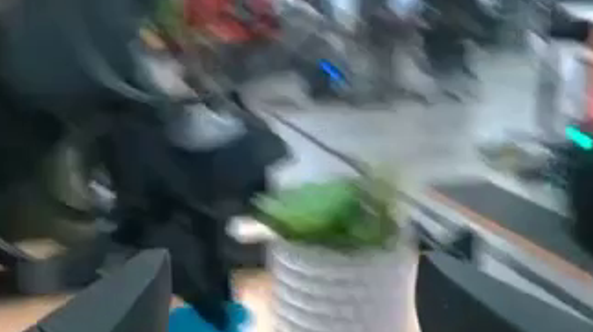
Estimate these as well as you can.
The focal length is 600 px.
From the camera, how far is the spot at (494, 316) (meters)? 0.083 meters.
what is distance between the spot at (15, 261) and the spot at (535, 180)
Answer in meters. 3.737 meters.
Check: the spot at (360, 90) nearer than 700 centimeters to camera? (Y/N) Y.
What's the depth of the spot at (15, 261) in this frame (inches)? 27.7 inches.
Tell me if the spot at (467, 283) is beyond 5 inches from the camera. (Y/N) N.
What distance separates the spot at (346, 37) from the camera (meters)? 4.934 meters.
